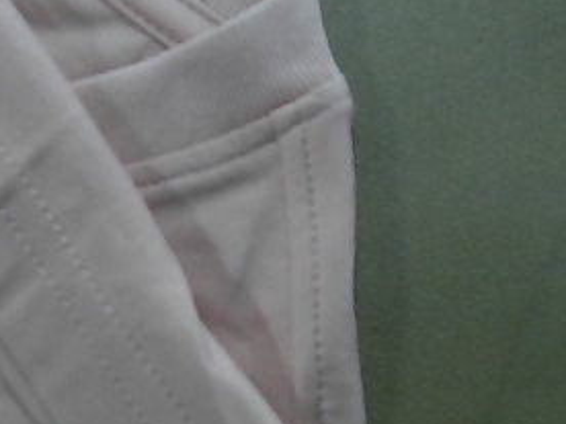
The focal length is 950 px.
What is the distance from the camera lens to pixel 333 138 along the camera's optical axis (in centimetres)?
15.8

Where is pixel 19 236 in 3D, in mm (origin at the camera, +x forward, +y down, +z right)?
(154, 4, -43)

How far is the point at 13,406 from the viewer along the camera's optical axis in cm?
15.1

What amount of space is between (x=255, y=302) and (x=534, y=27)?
6.6cm

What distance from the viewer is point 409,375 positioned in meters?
0.15

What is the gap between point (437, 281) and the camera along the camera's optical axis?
156 mm

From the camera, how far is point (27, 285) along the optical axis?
0.503ft

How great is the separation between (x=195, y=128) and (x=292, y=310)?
34 mm

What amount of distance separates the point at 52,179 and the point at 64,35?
2.5 centimetres

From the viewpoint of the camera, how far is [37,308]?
0.15 metres

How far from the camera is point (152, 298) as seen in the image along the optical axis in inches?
6.01

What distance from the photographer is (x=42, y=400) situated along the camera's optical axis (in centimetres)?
15.1

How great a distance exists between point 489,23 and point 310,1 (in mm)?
30

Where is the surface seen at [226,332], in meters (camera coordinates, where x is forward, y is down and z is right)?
(0.153, 0.020, -0.009)

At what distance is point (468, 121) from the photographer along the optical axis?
0.16 meters

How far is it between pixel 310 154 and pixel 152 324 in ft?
0.12

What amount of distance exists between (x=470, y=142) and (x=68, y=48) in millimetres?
69

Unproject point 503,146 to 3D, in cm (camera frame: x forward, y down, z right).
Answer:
(15.9, -1.1, 3.6)
